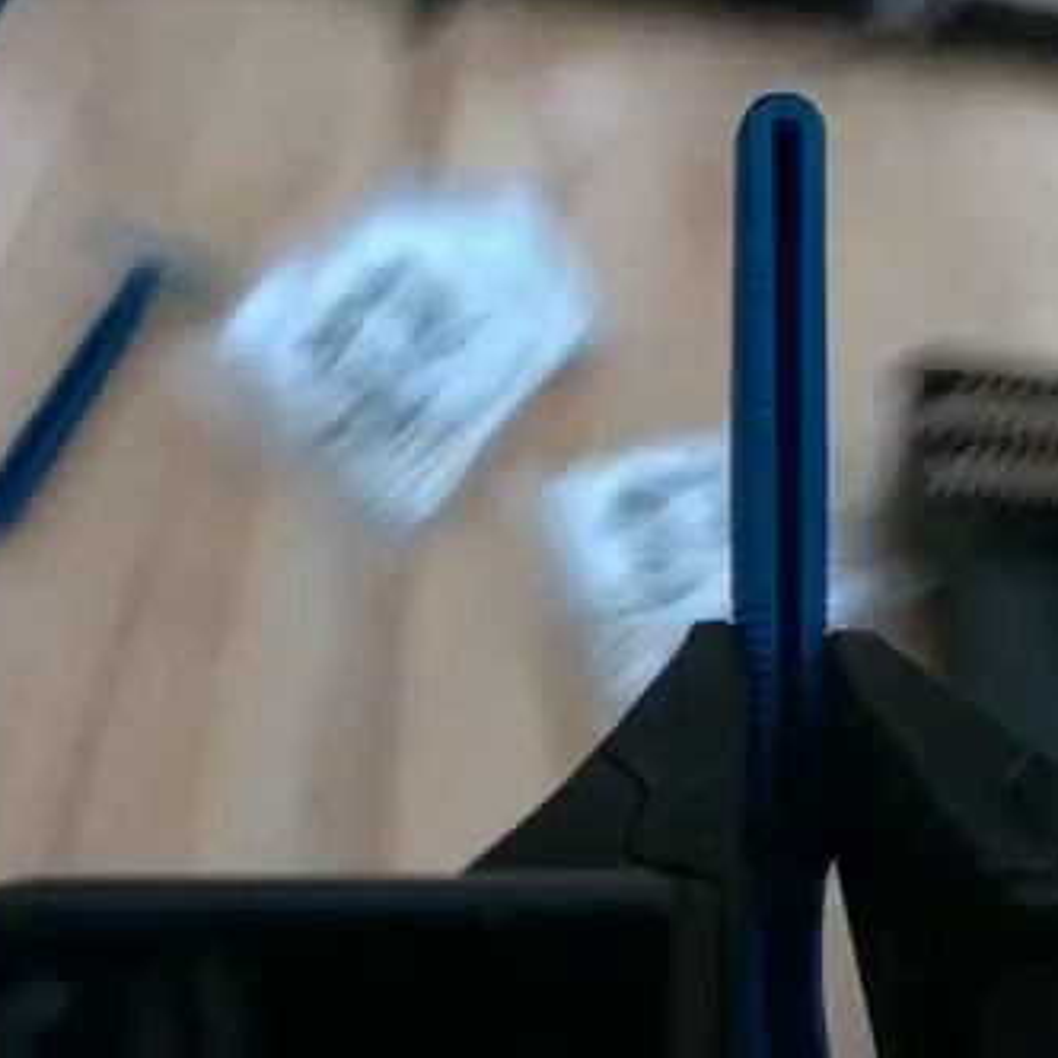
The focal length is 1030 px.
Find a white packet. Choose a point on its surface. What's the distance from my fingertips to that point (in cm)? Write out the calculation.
Where the fingertips would meet: pixel (781, 665), depth ≈ 10.9 cm
White packet: pixel (409, 323), depth ≈ 30.4 cm
Ahead = object depth − fingertip depth = 30.4 − 10.9 = 19.5 cm
Right of the fingertips ≈ -9.1 cm
Down from the fingertips ≈ -6.7 cm
Straight-line distance = √(ahead² + right² + down²) = √(19.5² + (-9.1)² + (-6.7)²) = 22.5 cm
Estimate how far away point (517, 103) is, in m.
0.43
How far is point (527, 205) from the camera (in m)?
0.37
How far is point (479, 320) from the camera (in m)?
0.32
